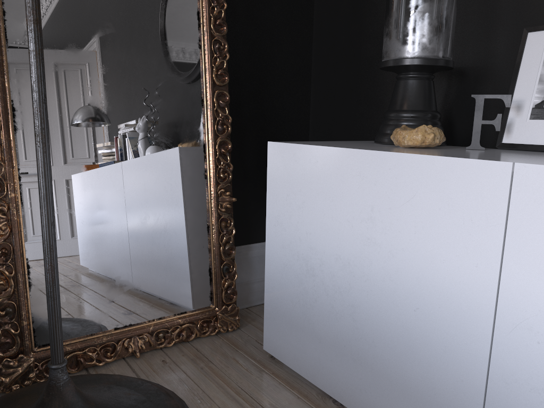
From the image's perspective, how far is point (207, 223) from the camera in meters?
2.08

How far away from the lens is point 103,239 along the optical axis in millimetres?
1822

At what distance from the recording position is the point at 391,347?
4.46ft

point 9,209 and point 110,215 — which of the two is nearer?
point 9,209

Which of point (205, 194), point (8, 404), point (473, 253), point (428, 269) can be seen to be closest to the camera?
point (473, 253)

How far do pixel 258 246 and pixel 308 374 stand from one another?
911 millimetres

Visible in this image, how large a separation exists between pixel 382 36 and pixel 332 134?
1.73 ft

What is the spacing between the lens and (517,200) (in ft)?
3.37

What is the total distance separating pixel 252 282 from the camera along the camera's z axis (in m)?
2.46

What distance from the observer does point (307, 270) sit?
1639mm

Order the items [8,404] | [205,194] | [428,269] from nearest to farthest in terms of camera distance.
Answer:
[428,269], [8,404], [205,194]

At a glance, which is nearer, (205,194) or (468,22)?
(468,22)

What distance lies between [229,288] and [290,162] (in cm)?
77

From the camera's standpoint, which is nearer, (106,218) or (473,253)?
(473,253)

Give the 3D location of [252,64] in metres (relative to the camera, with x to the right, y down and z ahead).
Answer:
(-0.09, -0.72, 2.28)

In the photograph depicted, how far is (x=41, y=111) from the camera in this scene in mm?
1166

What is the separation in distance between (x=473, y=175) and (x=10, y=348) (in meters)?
1.59

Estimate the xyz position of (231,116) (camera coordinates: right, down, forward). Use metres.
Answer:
(-0.19, -0.47, 2.26)

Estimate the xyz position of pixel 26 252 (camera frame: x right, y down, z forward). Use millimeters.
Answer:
(-870, 139, 1668)

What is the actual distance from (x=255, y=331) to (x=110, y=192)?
908mm

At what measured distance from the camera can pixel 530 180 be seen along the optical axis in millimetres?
999

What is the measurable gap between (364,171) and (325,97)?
1153mm

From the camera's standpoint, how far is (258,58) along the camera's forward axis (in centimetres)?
229
